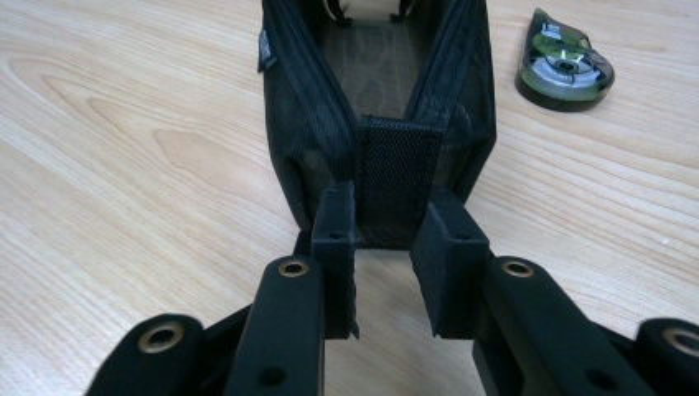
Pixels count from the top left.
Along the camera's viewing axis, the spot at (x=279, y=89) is 10 centimeters out.
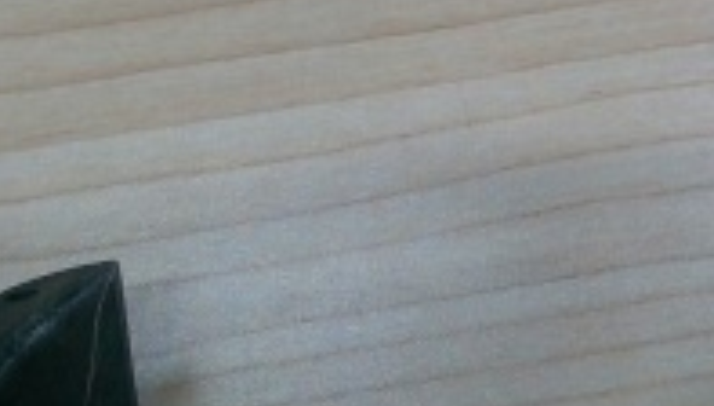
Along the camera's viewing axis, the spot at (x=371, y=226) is 11 centimeters out.
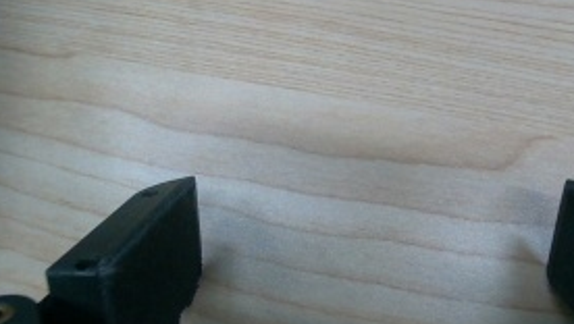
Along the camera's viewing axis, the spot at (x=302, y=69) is 13 centimeters out.
